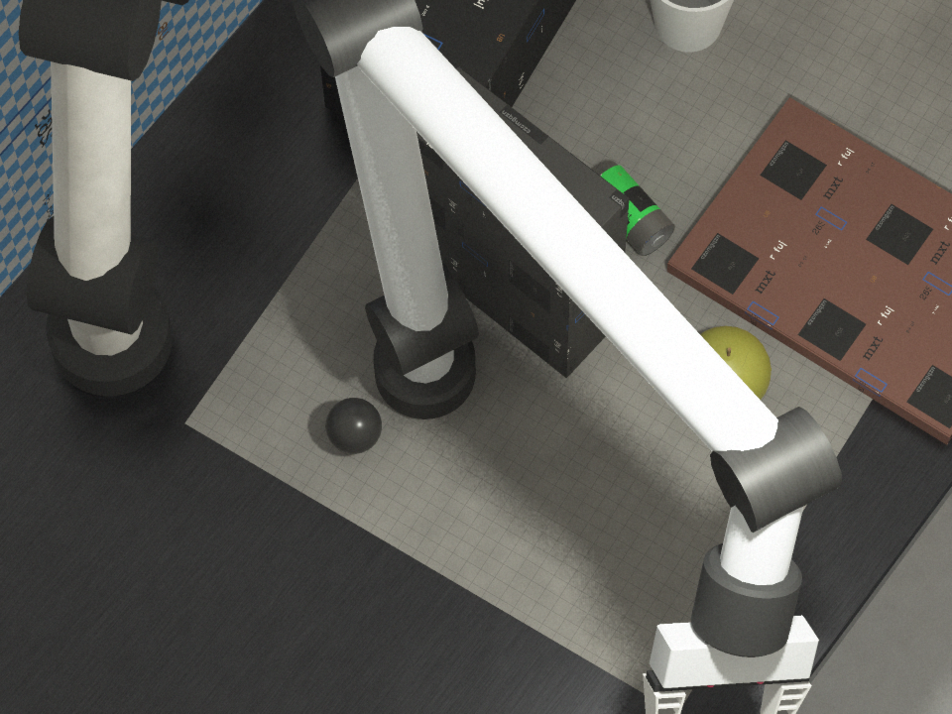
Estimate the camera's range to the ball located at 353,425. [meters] 2.22 m
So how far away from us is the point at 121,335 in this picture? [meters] 2.23 m
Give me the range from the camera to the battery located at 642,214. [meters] 2.29 m
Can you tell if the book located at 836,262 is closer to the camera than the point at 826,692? yes
